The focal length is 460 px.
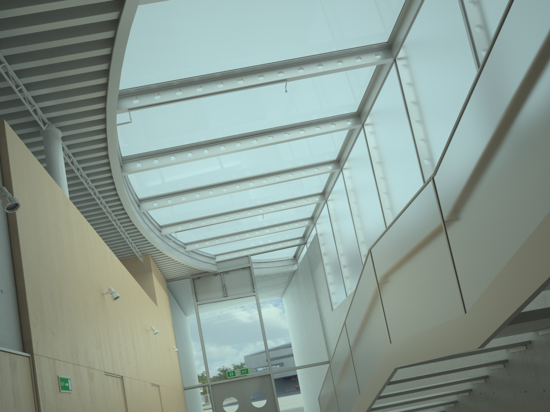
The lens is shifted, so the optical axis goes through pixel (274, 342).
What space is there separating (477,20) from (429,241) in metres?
3.17

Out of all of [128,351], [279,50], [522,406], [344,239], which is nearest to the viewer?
[522,406]

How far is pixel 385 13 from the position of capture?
6.14 metres

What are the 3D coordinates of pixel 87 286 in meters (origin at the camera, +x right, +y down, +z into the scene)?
(-2.28, -0.69, 5.55)

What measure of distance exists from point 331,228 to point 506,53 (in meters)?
9.65

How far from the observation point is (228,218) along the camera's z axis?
11.6 m

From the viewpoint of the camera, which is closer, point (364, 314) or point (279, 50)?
point (364, 314)

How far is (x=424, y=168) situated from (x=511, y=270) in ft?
15.1

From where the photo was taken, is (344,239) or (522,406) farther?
(344,239)

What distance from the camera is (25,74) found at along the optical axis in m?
4.99

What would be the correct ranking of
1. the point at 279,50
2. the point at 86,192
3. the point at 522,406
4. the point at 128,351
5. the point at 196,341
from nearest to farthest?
1. the point at 522,406
2. the point at 279,50
3. the point at 128,351
4. the point at 86,192
5. the point at 196,341

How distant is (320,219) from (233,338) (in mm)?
4613

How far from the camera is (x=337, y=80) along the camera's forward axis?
7321 mm

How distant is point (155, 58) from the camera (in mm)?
5866

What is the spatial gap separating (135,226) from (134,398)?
4263 millimetres

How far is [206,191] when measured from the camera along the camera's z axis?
9.85m

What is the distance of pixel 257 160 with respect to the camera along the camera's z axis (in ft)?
30.4

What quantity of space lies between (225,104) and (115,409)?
4.97 meters

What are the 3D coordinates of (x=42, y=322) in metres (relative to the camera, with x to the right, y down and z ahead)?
(-2.02, -0.17, 3.98)

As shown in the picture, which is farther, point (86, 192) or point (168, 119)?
point (86, 192)

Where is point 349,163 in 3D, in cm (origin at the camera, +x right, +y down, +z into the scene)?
(157, -377, 961)

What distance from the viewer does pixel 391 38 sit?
6.64 meters

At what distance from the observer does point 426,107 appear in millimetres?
6144
